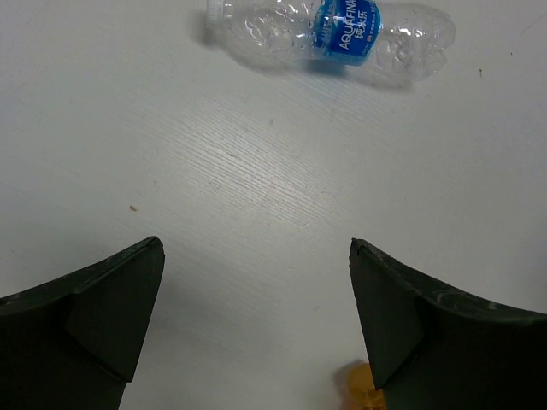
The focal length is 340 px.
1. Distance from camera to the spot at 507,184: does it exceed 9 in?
yes
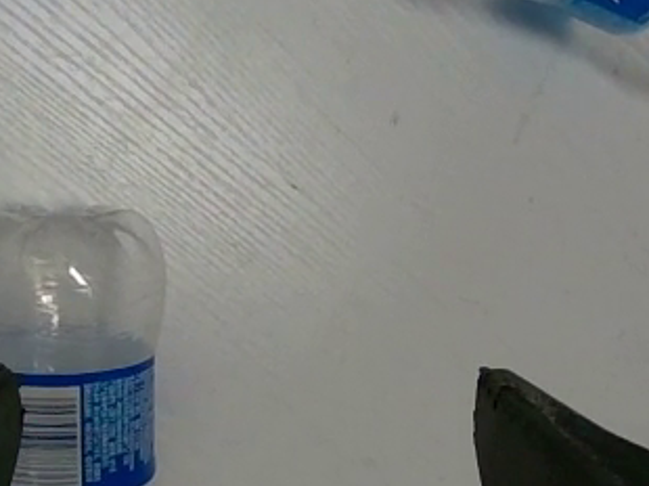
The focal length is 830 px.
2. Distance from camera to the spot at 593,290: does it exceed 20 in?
no
